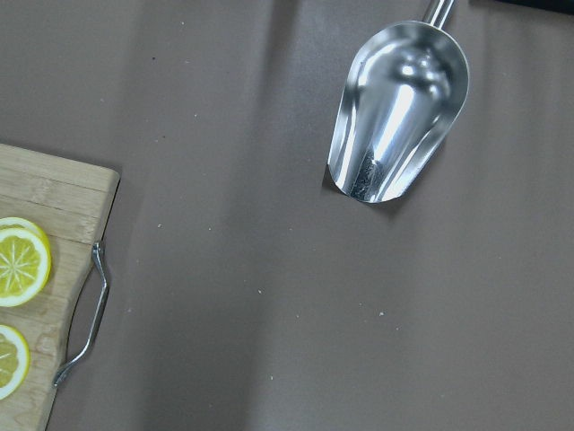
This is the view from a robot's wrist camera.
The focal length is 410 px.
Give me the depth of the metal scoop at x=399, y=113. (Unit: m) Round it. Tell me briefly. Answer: The metal scoop at x=399, y=113 is at a depth of 0.34 metres.
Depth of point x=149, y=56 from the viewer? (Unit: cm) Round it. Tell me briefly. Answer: Along the camera's viewing axis, point x=149, y=56 is 38 centimetres out.
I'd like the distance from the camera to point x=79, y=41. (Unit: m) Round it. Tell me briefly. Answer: Point x=79, y=41 lies at roughly 0.38 metres from the camera.
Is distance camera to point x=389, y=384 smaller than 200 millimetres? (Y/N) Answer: N
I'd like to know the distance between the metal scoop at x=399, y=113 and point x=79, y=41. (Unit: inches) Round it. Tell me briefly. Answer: The metal scoop at x=399, y=113 and point x=79, y=41 sit about 12 inches from each other.
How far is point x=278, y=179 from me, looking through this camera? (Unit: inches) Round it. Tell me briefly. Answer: Point x=278, y=179 appears at a camera distance of 14 inches.
